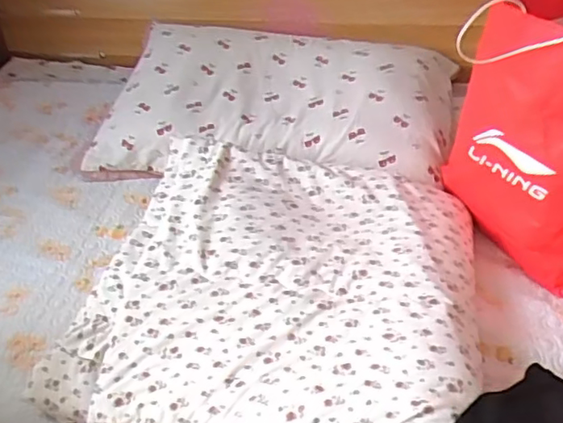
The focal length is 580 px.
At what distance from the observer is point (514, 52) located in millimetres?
728

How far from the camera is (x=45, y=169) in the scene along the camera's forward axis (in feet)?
3.892

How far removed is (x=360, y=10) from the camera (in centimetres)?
140.8

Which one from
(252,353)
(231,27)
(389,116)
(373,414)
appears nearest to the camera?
(373,414)

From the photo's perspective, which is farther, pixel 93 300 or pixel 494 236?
pixel 494 236

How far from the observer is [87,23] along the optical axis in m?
1.503

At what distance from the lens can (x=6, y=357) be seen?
0.821 meters

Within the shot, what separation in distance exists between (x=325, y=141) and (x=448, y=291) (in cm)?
40.7

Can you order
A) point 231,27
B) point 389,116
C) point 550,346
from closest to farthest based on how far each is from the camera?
point 550,346
point 389,116
point 231,27

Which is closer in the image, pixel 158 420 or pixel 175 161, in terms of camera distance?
pixel 158 420

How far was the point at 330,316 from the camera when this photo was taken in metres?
0.729

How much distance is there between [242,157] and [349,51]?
15.22 inches

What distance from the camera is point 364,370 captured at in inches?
25.96

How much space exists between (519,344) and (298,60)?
71.4 centimetres

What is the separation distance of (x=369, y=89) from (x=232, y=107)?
279mm

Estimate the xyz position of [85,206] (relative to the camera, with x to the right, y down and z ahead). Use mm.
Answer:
(-365, -10, 1080)

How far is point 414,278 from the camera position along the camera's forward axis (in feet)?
2.516

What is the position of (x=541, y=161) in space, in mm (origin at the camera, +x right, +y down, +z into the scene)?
(355, -69, 790)

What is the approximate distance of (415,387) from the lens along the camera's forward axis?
0.636m

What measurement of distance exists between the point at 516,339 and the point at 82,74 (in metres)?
1.154

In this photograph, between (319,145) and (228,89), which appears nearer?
(319,145)

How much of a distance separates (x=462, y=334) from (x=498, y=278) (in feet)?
0.730

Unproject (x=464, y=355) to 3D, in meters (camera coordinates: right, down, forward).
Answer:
(0.217, 0.170, 0.684)
